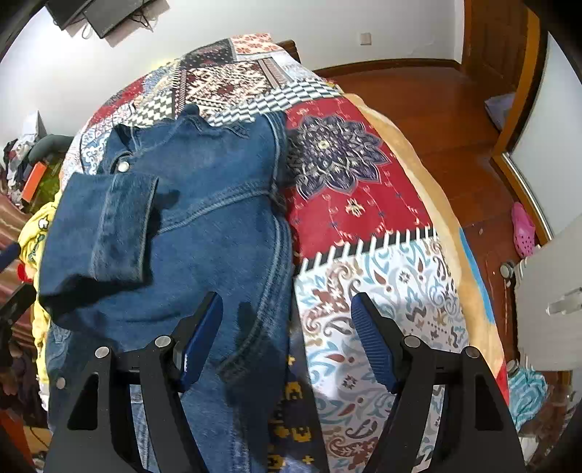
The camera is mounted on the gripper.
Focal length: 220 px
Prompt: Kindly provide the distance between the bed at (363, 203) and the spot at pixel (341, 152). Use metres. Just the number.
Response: 0.060

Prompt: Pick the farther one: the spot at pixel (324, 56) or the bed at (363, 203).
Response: spot at pixel (324, 56)

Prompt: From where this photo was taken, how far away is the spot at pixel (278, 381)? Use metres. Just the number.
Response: 0.117

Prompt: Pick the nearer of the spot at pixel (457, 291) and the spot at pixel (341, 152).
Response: spot at pixel (457, 291)

